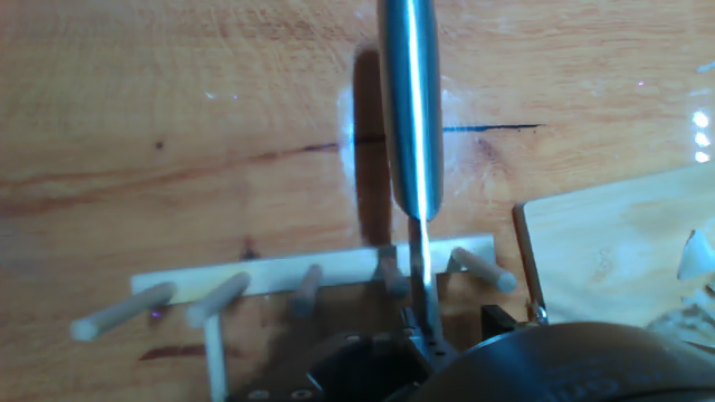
Prompt: I'm checking: the spot at (361, 197) further than 60 cm from the camera?
Response: no

Prompt: distance from the spot at (348, 80) to the spot at (501, 137)? (Unit: centimeters)
Response: 10.1

Prompt: In the actual world, the spot at (692, 202) is how far from the spot at (184, 118)? (Unit: centimeters)
Response: 30.8

